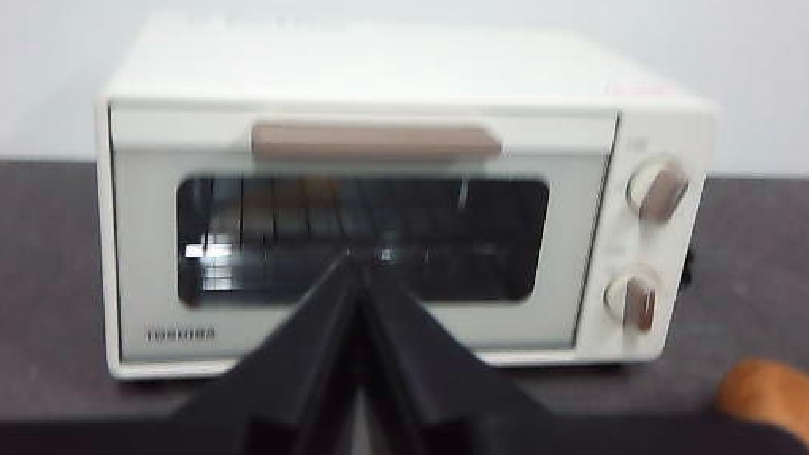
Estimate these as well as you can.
The gripper tips — how far from the potato located at (784, 409) in meters?
About 0.389 m.
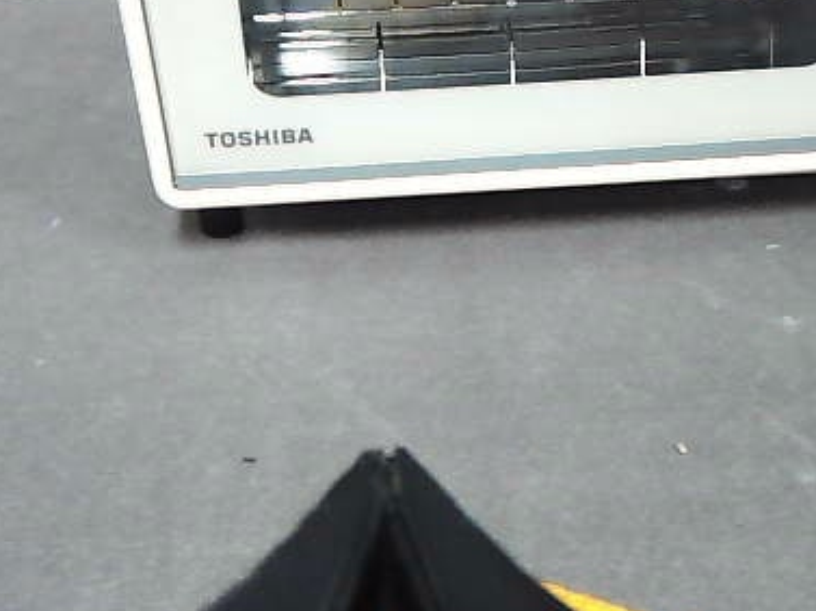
The gripper tips — how far from the oven located at (542, 131) in meters?
About 0.284 m.
